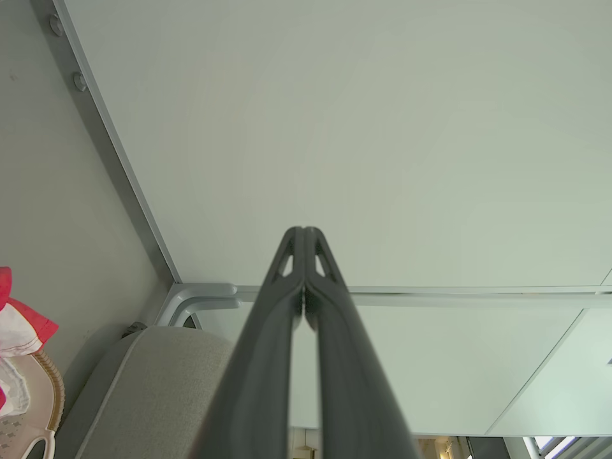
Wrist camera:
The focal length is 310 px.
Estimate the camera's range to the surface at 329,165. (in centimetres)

64.1 cm

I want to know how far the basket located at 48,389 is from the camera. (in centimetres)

37.6 cm

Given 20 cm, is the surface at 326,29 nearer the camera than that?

no

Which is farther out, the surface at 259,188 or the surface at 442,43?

the surface at 259,188

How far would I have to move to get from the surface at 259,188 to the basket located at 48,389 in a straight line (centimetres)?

49.2 cm

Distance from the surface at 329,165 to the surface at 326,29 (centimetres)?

23.4 cm

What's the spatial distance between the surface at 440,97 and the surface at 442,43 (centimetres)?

8.3 cm

